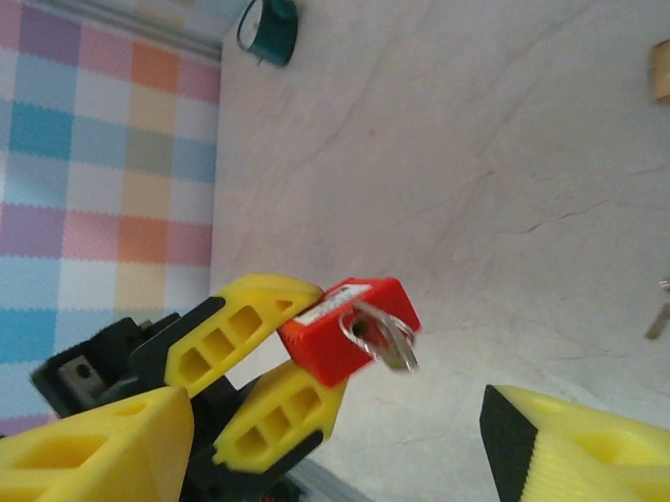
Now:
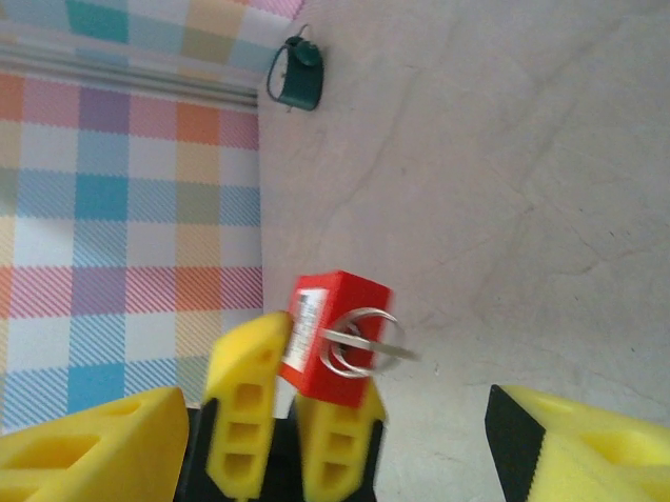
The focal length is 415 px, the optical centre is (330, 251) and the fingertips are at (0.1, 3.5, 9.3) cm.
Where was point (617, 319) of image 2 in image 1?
[553, 273]
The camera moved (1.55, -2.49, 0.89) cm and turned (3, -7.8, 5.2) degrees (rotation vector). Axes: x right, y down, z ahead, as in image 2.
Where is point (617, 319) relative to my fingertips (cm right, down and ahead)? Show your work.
Same point in image 1: (553, 273)
Lens distortion: small
With the camera's turn undone = (553, 273) rotated by (-3, 7.8, -5.2) degrees = (635, 273)
Parallax in y = 273 - 319 = -46 px
Pixels from centre = 273 - 251 = 22 px
Depth = (focal length · move down - pixels from centre · move ahead) / parallax = (415 · (-2.49) - 22 · 0.89) / (-46) = (-1033.35 - 19.58) / (-46) = -1052.93 / (-46) = 22.9 cm
Right of the camera ≈ 16.1 cm
Down from the camera ≈ 3.8 cm
Offset = (right, down, depth) - fingertips = (16.1, 3.8, 22.9) - (0.1, 3.5, 9.3) = (16.0, 0.3, 13.6) cm
Would closing now pinch that exact spot? no
